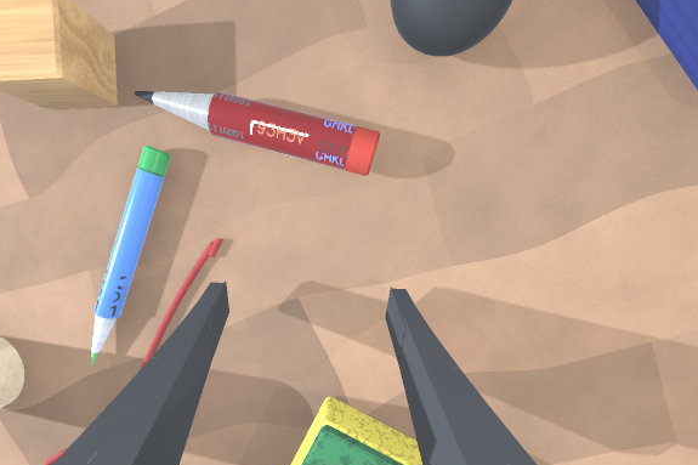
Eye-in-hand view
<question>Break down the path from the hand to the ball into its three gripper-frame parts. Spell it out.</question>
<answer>Right by five centimetres, up by eleven centimetres, forward by one centimetre</answer>
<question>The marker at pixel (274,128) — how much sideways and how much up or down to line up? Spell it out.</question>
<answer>Left by one centimetre, up by seven centimetres</answer>
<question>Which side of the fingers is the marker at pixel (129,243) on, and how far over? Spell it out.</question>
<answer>Left by eight centimetres</answer>
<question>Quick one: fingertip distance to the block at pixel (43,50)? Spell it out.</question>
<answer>Fourteen centimetres</answer>
